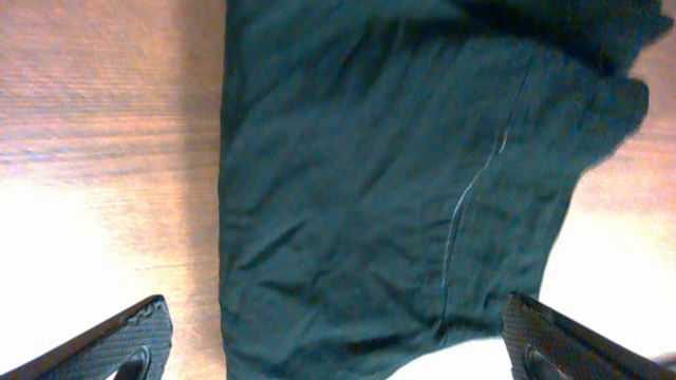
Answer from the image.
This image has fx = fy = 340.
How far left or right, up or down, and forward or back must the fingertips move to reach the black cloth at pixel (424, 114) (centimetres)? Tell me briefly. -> You'd move 5.6 centimeters to the right, 1.9 centimeters up and 15.1 centimeters forward.
